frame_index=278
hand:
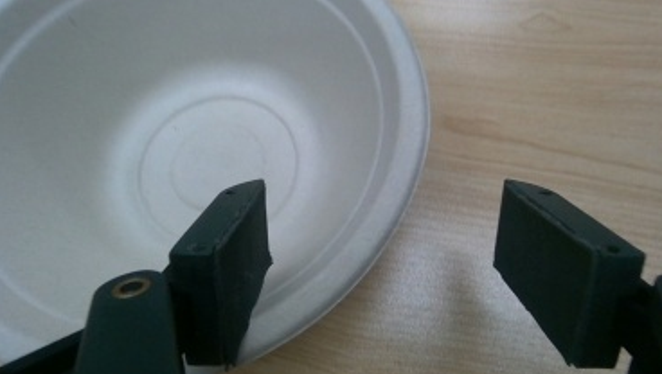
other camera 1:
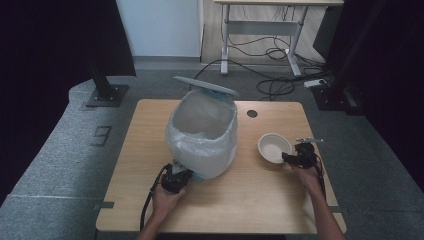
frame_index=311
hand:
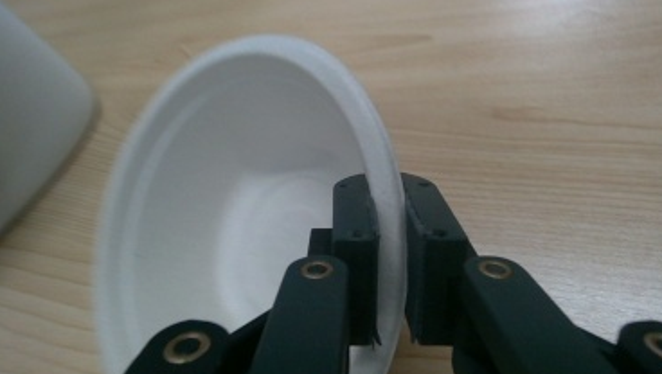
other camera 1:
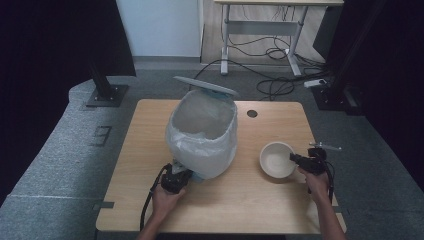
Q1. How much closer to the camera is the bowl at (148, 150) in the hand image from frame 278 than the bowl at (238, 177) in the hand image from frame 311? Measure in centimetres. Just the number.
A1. 4.6

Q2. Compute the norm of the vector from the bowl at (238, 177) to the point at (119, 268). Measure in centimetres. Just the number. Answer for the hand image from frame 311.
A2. 6.5

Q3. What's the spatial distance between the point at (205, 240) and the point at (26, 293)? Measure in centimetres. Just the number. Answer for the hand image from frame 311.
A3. 11.4

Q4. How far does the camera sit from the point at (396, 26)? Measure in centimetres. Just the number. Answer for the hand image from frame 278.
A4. 11.3

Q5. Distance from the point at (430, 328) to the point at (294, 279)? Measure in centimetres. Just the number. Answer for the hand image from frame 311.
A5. 3.1

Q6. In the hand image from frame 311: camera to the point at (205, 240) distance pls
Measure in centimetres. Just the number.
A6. 19.0

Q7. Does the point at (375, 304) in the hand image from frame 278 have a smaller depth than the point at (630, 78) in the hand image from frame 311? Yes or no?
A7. Yes.

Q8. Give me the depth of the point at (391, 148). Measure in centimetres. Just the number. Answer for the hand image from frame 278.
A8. 10.1

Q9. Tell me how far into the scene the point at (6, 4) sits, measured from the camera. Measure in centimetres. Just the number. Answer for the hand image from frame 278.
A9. 12.3

